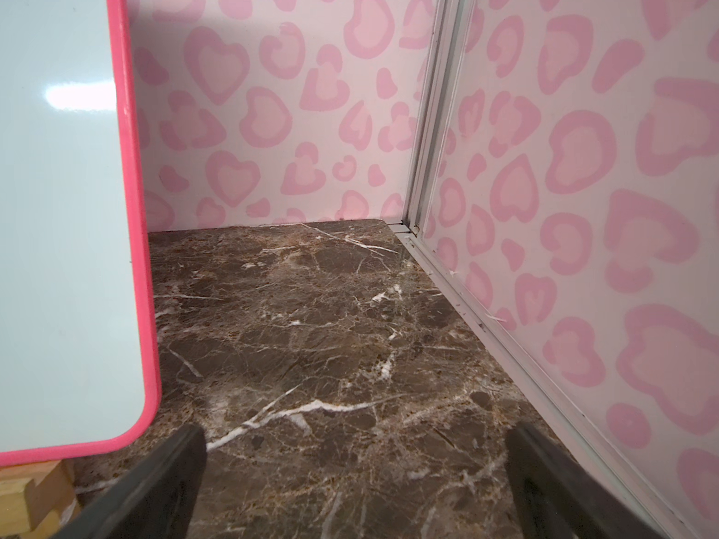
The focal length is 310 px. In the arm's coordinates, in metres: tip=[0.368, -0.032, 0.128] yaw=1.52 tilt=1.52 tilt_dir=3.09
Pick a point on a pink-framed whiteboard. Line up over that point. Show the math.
Pink-framed whiteboard: pixel (22, 227)
Going straight down, the gripper lands: below the picture
Offset right in the picture: about -0.141 m
Offset up in the picture: about 0.062 m
Picture right, in the arm's axes = (cos(yaw), sin(yaw)) = (cos(1.52), sin(1.52)) = (0.051, 0.999)
Picture up, in the arm's axes = (-sin(yaw), cos(yaw)) = (-0.999, 0.051)
Move = offset right * picture right + offset up * picture up = -0.141 * (0.051, 0.999) + 0.062 * (-0.999, 0.051) = (-0.069, -0.138) m
Target = tip + move = (0.368, -0.032) + (-0.069, -0.138) = (0.299, -0.170) m
Distance to move = sqrt((-0.069)^2 + (-0.138)^2) = 0.154 m
Lined up before moving (within 0.02 m)? 0.154 >= 0.02, so no
